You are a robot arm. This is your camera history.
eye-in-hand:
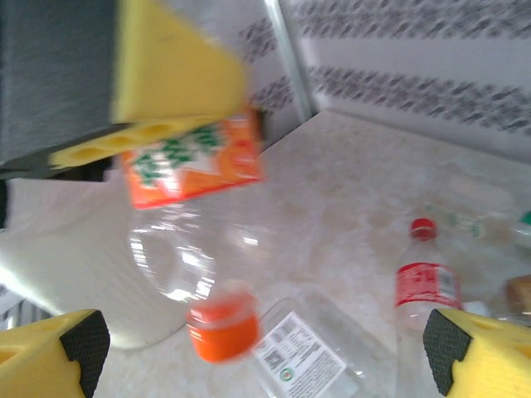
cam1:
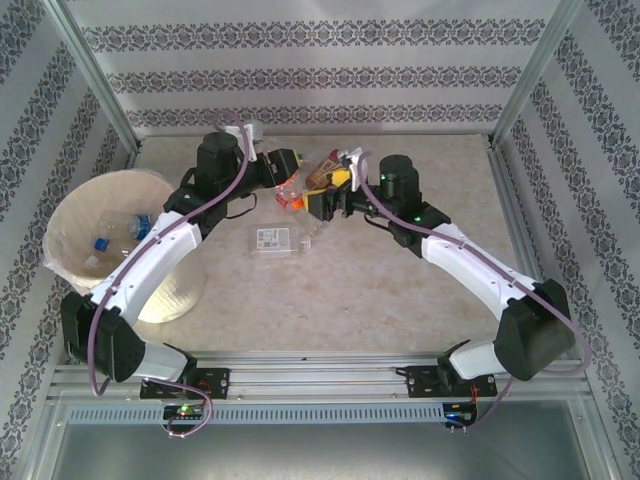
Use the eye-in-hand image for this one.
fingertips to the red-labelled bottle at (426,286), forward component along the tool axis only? 18.2 cm
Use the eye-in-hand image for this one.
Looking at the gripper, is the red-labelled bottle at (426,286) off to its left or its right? Right
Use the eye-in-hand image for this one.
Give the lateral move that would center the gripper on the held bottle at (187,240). Left by 3.0 cm
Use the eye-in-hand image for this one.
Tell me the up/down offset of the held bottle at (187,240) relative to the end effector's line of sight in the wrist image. Up by 0.6 cm
